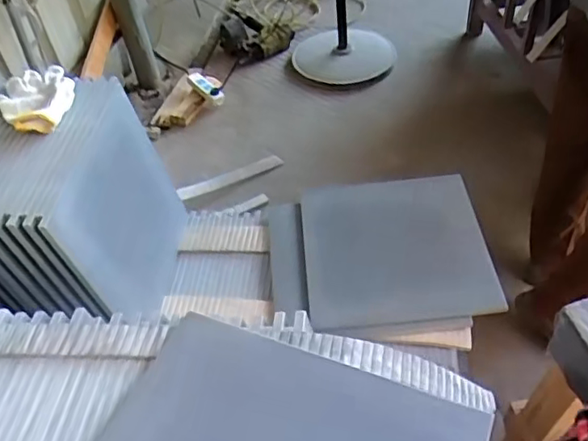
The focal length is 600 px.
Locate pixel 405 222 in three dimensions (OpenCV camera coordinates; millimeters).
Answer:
(195, 3, 1031)

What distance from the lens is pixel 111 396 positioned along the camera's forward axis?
1.869 feet

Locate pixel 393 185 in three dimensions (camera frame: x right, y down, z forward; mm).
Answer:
(183, -64, 1087)

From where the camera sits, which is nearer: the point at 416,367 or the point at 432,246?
the point at 416,367

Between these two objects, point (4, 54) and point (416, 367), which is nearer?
point (416, 367)

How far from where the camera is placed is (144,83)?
2519mm

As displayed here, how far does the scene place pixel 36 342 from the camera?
613mm

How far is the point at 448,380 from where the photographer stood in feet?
1.97

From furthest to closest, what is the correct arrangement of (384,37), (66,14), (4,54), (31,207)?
(384,37) → (66,14) → (4,54) → (31,207)

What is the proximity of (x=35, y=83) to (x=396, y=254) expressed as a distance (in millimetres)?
647

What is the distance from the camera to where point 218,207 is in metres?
1.88

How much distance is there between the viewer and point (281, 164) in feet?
6.37

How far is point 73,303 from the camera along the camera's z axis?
847 millimetres

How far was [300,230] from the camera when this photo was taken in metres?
1.04

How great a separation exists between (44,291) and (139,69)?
1843mm

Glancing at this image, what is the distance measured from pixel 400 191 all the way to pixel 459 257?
6.74 inches

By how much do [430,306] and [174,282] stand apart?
43.6 cm

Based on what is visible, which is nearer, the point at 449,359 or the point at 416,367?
the point at 416,367

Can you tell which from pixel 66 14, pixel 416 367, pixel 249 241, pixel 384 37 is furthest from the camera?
pixel 384 37

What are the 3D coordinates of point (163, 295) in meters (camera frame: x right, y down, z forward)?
(-0.220, 0.126, 1.017)

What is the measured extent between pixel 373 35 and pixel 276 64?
505 millimetres

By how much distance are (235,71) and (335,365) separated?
2224mm

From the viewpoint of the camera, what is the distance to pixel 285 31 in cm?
277.3
